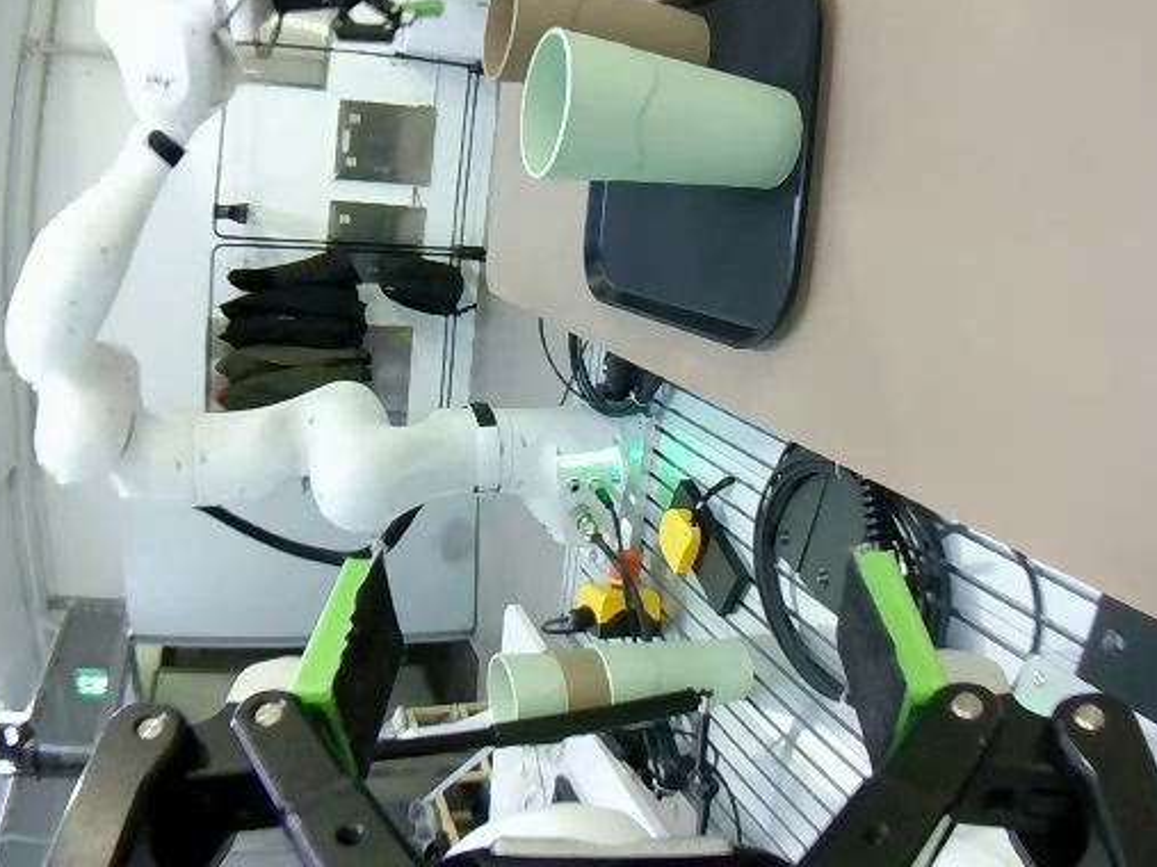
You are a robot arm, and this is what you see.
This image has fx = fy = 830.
How wide must the gripper open to fit around the mint cup at <617, 112>?
Answer:
The mint cup at <617, 112> is roughly 7.3 centimetres across.
Of the mint cup at <617, 112> and the tray at <701, 261>, which is a longer way from the camera?
Answer:
Ranking the mint cup at <617, 112> and the tray at <701, 261> by depth, the farther comes out as the tray.
Need the mint cup at <617, 112>'s length.
Answer:
The longest measurement of the mint cup at <617, 112> is around 17.1 centimetres.
